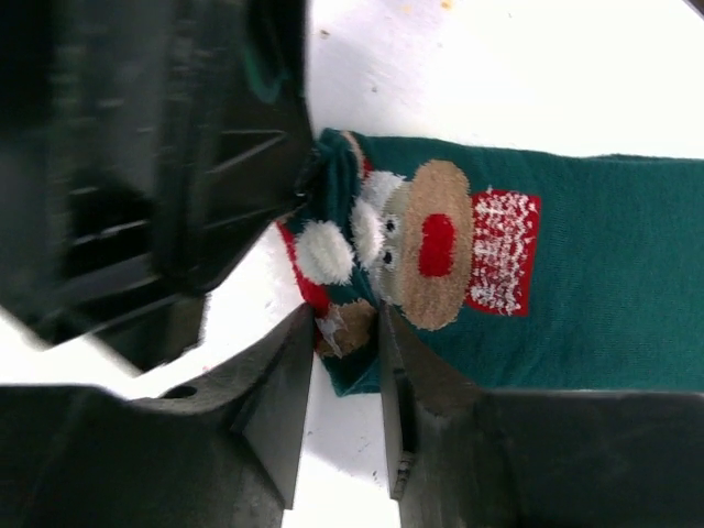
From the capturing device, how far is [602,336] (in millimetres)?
149

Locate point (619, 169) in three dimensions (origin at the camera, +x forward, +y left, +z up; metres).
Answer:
(0.145, -0.088, 0.031)

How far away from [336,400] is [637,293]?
113 mm

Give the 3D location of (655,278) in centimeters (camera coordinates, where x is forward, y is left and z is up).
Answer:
(14.8, -10.2, -0.6)

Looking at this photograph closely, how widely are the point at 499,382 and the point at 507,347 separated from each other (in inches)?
0.51

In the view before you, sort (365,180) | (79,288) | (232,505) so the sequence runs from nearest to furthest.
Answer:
(79,288)
(232,505)
(365,180)

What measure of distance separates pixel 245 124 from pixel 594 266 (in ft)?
0.400

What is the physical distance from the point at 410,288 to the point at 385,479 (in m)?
0.077

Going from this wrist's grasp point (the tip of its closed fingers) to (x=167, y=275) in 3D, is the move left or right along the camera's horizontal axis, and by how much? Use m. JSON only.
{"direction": "left", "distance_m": 0.019}

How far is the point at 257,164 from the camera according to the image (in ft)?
0.322

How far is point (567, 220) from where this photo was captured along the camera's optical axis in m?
0.144

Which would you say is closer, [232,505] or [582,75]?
[232,505]

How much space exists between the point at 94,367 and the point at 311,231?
0.320 feet

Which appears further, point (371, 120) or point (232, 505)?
point (371, 120)

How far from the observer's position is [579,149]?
15.4cm

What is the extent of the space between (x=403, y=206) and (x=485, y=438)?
0.112m

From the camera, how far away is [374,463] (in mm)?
164

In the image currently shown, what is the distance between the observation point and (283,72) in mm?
93

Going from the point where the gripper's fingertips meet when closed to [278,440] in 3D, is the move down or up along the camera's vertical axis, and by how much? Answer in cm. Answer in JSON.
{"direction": "down", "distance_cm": 1.9}

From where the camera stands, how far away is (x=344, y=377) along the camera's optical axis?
0.491 ft

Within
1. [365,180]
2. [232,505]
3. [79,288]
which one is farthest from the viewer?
[365,180]

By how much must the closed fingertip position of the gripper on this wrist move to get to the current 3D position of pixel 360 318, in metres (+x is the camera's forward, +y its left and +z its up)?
(-0.005, -0.005, 0.000)

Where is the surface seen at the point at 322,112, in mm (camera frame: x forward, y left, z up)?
(150, 13, 52)

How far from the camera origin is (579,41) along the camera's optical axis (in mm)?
150

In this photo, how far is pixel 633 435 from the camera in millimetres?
32

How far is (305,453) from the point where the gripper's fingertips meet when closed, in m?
0.058
